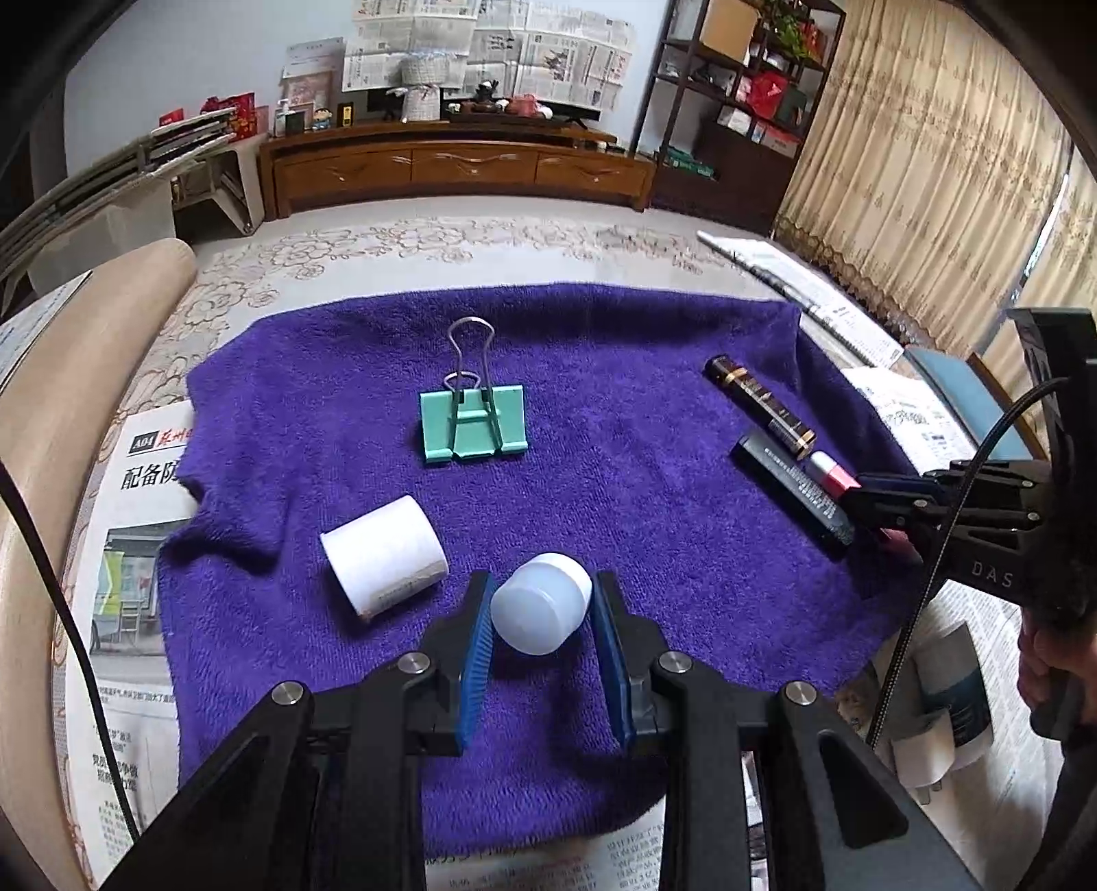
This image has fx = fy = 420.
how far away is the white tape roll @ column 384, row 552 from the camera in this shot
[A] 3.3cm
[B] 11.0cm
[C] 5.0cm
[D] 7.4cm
B

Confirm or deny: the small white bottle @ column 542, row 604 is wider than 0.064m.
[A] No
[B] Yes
A

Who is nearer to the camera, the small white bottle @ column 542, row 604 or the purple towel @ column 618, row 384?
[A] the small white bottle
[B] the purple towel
A

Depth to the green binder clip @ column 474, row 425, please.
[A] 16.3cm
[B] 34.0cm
A

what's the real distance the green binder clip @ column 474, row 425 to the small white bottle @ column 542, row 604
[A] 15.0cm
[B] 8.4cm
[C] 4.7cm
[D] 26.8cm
B

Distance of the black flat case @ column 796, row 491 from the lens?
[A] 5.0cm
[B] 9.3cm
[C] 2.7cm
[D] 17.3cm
D

